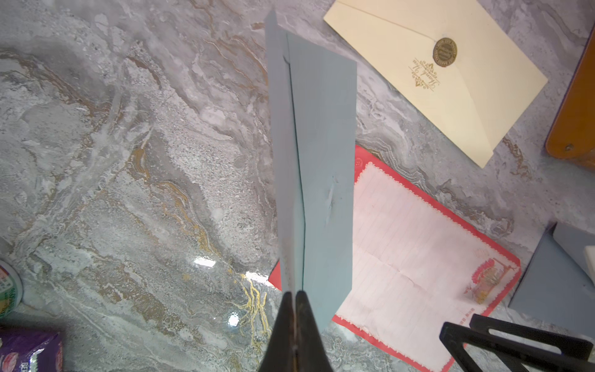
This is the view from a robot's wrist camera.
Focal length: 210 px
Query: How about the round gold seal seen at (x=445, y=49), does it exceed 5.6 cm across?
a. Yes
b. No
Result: b
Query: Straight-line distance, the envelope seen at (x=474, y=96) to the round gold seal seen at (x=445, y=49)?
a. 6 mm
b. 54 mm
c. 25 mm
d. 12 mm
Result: b
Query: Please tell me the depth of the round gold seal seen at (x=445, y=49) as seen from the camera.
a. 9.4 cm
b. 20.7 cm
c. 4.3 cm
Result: b
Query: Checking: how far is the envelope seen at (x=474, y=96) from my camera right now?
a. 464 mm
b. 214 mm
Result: b
